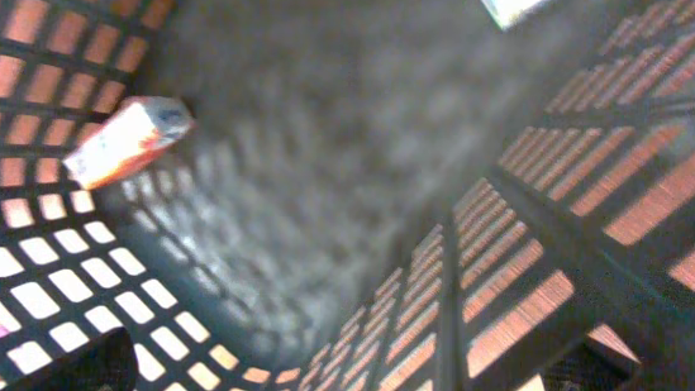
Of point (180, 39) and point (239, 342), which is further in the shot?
point (239, 342)

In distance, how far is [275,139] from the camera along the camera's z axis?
278mm

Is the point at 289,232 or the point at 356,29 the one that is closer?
the point at 356,29

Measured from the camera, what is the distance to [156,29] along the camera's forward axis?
277 mm

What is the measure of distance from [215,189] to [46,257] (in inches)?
4.45

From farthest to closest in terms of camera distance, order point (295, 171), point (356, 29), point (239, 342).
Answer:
1. point (239, 342)
2. point (295, 171)
3. point (356, 29)

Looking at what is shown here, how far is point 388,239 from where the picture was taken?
0.27 metres

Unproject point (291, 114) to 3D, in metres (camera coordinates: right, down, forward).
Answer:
(-0.037, -0.054, 0.273)

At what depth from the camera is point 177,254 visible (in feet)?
1.02

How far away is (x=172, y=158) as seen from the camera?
29.8 centimetres

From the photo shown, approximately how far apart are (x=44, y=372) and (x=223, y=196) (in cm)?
22.9

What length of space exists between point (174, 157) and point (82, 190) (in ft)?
0.27

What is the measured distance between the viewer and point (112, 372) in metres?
0.08

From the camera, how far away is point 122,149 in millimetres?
258

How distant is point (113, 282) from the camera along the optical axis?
0.905 ft

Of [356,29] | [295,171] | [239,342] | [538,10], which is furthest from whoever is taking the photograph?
[239,342]

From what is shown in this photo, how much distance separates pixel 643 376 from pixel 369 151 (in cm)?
21.0

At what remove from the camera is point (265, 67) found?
27.3cm

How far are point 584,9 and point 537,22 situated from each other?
0.02 m

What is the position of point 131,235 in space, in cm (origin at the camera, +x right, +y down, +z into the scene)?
(-16.9, 3.2, 31.6)

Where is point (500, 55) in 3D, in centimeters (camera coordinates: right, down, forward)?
(8.7, -8.0, 23.7)

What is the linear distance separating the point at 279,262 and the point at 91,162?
139 mm
